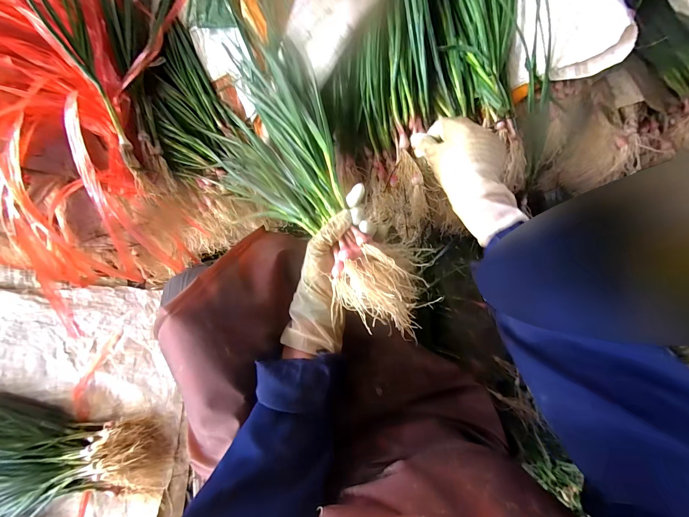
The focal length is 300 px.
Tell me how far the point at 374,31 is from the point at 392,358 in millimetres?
498

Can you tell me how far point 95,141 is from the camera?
0.52 metres

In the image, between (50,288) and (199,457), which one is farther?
(50,288)

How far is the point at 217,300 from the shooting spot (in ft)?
0.99

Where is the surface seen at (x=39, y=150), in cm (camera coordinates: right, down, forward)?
(-49.5, -17.5, 49.1)

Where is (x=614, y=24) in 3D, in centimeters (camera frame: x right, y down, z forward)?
(33.8, -29.3, 37.9)

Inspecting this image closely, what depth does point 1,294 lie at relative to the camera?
2.045ft

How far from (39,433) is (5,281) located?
328 millimetres

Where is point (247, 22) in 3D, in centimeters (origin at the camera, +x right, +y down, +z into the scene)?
(-17.5, -42.5, 54.6)

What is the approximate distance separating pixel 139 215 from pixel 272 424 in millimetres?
511

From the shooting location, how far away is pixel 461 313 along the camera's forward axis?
2.169 feet

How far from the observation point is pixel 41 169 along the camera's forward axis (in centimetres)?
50.0

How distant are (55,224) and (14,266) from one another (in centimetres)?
16.0

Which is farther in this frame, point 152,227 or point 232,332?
point 152,227

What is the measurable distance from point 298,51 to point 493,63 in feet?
0.99

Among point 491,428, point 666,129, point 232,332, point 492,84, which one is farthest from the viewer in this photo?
point 666,129

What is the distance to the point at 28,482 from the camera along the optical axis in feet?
2.01

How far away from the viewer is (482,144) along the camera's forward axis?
1.149 feet

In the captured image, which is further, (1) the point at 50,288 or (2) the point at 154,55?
(1) the point at 50,288

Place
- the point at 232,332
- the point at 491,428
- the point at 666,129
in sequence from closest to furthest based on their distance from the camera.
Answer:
the point at 232,332
the point at 491,428
the point at 666,129

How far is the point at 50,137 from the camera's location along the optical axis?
49.9cm

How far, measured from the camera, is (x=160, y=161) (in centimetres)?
54.4

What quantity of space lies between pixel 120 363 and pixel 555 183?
102.7 cm
